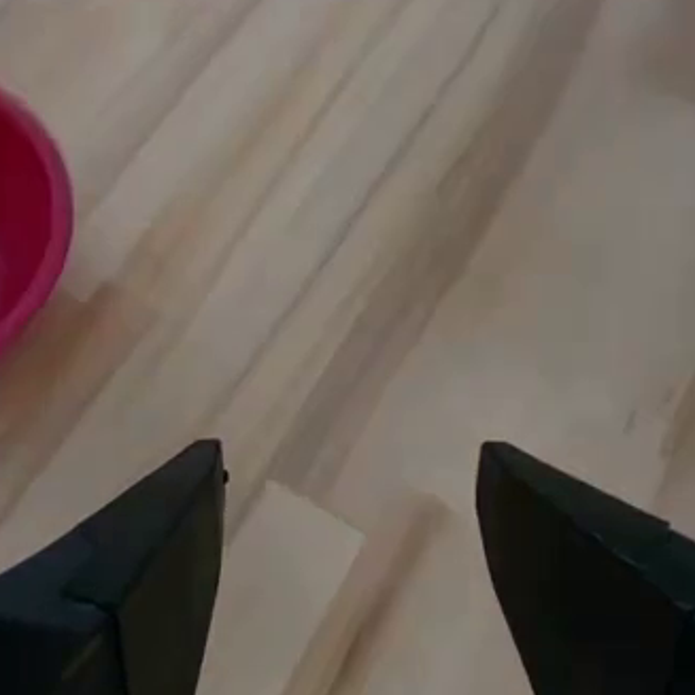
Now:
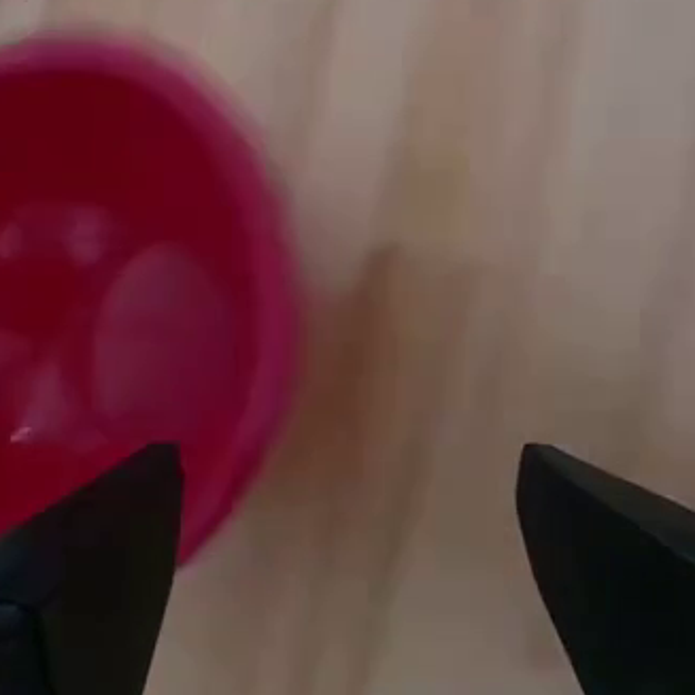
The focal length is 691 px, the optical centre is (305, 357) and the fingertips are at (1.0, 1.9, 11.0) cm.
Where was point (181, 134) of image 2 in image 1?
[37, 169]
